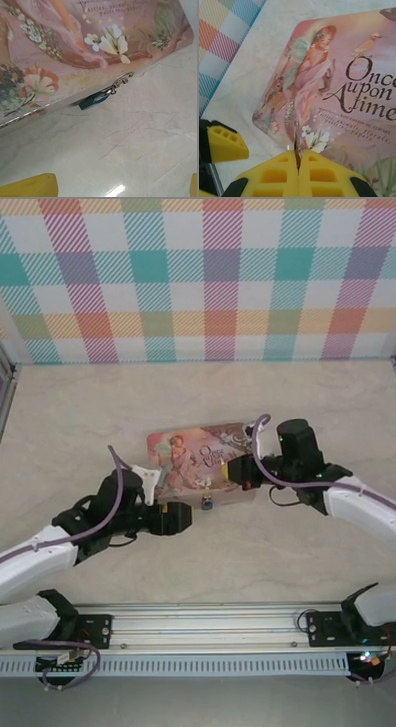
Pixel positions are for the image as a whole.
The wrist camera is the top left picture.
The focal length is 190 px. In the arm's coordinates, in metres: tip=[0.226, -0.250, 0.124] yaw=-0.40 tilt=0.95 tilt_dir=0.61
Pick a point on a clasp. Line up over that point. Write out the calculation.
Clasp: pixel (121, 81)
Spot straight below the gripper: (56, 177)
Gap right in the picture ≈ 0.020 m
Gap up in the picture ≈ 0.076 m
Picture right, in the arm's axes = (cos(yaw), sin(yaw)) = (cos(-0.40), sin(-0.40)) = (0.921, -0.389)
Picture up, in the arm's axes = (-sin(yaw), cos(yaw)) = (0.389, 0.921)
Move = gap right × picture right + gap up × picture up = 0.020 × (0.921, -0.389) + 0.076 × (0.389, 0.921) = (0.048, 0.062) m
Target = tip + move = (0.226, -0.250) + (0.048, 0.062) = (0.274, -0.188) m
Distance to move = √(0.048² + 0.062²) = 0.078 m
Lined up before moving (within 0.02 m)? 0.078 ≥ 0.02, so no
